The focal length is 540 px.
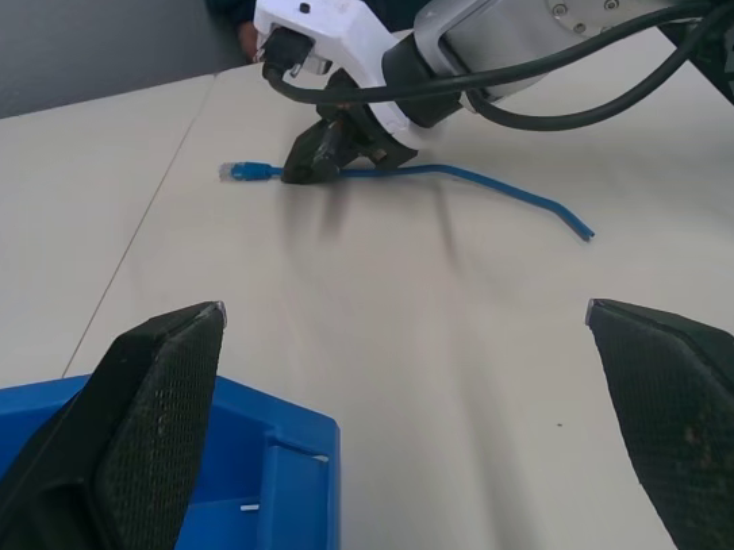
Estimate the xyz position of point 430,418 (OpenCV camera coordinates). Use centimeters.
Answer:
(2.6, 5.9, 21.9)

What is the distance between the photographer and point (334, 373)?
244 mm

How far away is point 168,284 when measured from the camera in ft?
1.039

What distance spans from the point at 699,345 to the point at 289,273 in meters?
0.241

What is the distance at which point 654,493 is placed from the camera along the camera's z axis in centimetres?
8.0

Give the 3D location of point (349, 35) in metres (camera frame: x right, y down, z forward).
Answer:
(-0.009, -0.122, 0.268)

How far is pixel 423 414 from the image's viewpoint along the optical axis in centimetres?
22.1

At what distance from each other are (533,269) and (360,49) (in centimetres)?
14.3

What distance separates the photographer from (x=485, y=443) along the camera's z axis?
20.7cm

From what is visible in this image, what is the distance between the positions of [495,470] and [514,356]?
53mm

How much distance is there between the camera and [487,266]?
0.273m

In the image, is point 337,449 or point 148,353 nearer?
point 148,353

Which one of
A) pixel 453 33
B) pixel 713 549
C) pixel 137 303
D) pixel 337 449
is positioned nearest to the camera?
pixel 713 549

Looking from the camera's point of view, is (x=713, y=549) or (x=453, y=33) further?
(x=453, y=33)

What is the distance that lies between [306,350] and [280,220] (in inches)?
4.08

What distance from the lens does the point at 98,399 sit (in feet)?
0.213

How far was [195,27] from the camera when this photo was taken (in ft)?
2.674

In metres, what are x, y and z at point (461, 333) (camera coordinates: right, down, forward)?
(0.044, 0.027, 0.247)

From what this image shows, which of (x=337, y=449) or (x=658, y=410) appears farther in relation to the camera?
(x=337, y=449)

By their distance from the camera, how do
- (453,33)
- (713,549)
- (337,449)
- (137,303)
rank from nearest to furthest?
1. (713,549)
2. (337,449)
3. (453,33)
4. (137,303)

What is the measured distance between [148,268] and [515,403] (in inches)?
9.31

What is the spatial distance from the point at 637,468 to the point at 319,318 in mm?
198

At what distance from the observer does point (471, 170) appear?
0.322 meters
